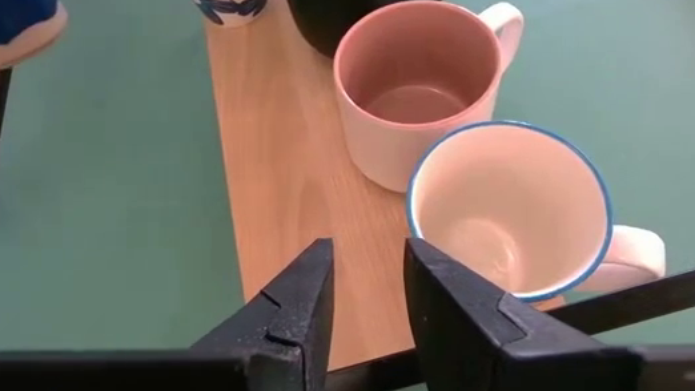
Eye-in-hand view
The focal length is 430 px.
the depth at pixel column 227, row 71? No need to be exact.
Estimated at 39 centimetres.
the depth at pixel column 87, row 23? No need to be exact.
Estimated at 53 centimetres.
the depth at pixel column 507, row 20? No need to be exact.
Estimated at 26 centimetres.
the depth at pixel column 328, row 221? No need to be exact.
Estimated at 31 centimetres.
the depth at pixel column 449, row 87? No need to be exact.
Estimated at 32 centimetres.
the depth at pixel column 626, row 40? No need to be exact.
Estimated at 39 centimetres.
